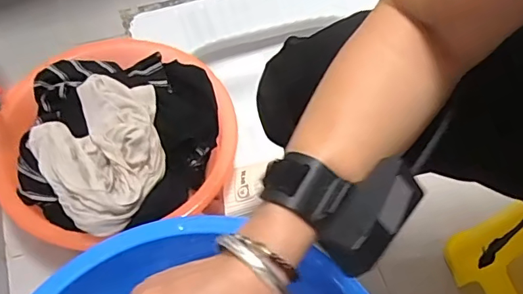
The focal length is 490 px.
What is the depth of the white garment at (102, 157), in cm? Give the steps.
Edge pixels: (93, 72), (94, 237)
Physical span: about 22.3 cm
Span in the image = sqrt((94 - 93)^2 + (237 - 72)^2) = 165 px
Distance from the camera = focal length * physical span / span in the image = 490 * 22.3 / 165 = 66.2 cm
